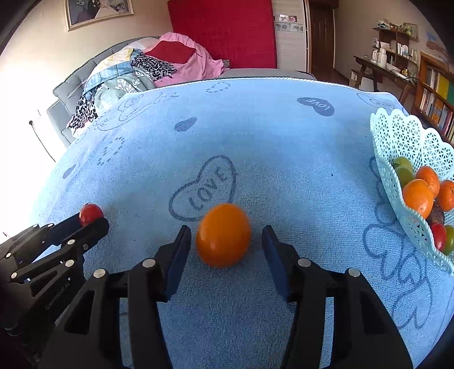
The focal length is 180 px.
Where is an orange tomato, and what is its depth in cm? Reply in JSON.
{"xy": [224, 235], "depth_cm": 10.3}
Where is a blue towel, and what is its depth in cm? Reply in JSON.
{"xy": [255, 136], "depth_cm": 20.3}
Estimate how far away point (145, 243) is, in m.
0.135
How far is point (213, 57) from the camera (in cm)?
238.6
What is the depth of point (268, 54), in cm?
215.1
